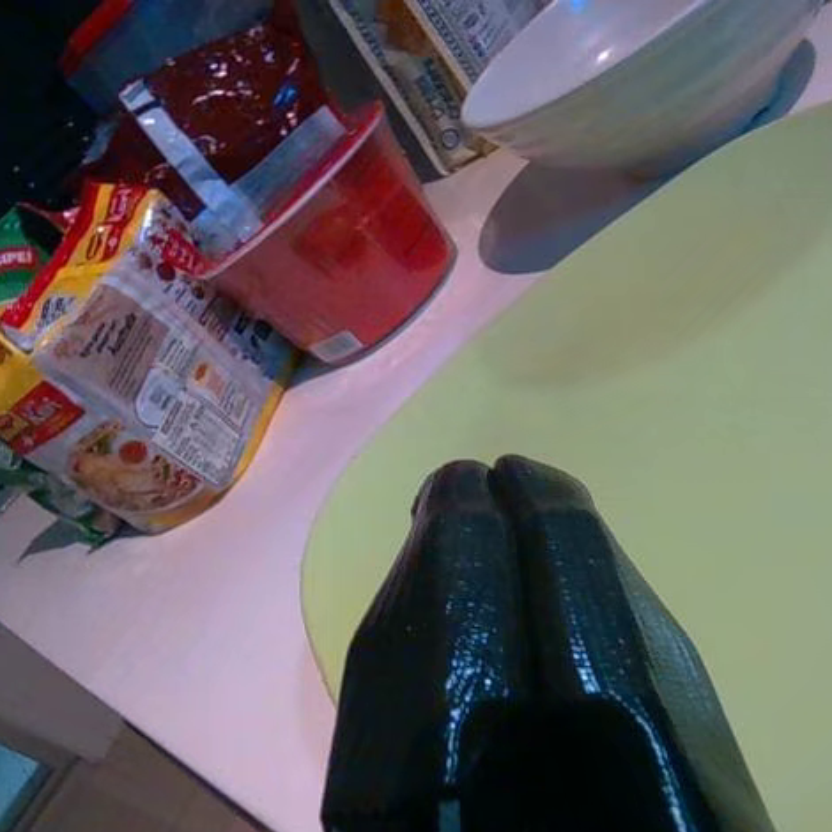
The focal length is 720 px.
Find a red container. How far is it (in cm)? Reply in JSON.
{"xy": [358, 252], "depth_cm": 35.9}
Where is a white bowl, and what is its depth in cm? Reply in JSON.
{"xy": [638, 87], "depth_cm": 24.4}
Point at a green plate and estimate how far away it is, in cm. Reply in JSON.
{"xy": [712, 323], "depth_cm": 21.8}
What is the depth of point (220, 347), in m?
0.403
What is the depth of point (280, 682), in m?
0.245
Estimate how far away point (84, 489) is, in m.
0.390
